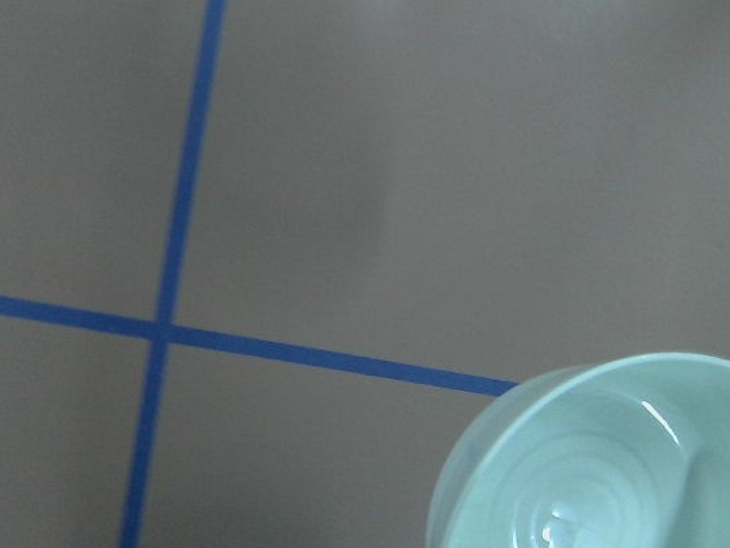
the spot at <599, 455> observed depth: 0.206 m.
camera depth of the spot at <706, 196>: 0.415 m.
the spot at <538, 98> depth estimate: 0.408 m.
the spot at <289, 214> distance to camera: 0.392 m.
the spot at <270, 258> distance to camera: 0.390 m.
the spot at <509, 69> range from camera: 0.408 m.
distance from the spot at <338, 240> to the spot at <599, 455>: 0.225 m.
